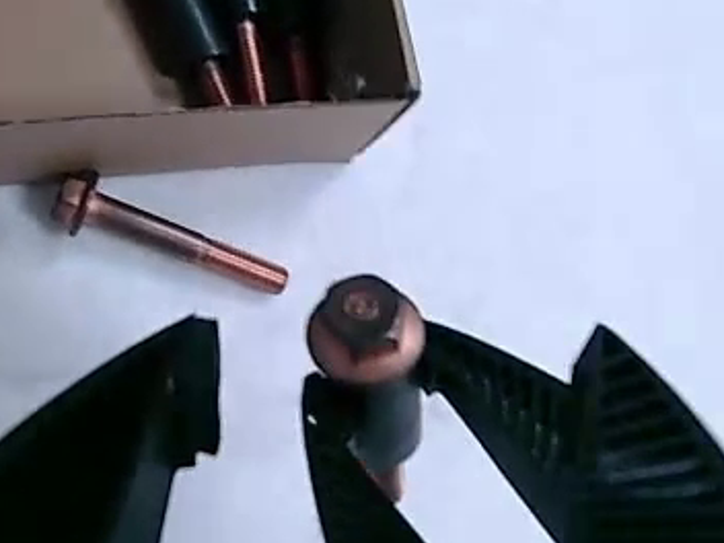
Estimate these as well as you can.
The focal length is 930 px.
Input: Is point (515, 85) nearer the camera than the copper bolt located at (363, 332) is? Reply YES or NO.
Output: NO.
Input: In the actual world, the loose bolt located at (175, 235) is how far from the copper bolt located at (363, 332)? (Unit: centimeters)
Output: About 13.5 centimeters.
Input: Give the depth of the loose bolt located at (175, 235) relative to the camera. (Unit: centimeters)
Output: About 28.8 centimeters.
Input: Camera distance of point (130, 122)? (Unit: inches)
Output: About 10.0 inches.
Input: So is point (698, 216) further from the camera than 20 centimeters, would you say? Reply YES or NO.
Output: YES.
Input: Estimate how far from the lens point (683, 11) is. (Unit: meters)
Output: About 0.406 meters.
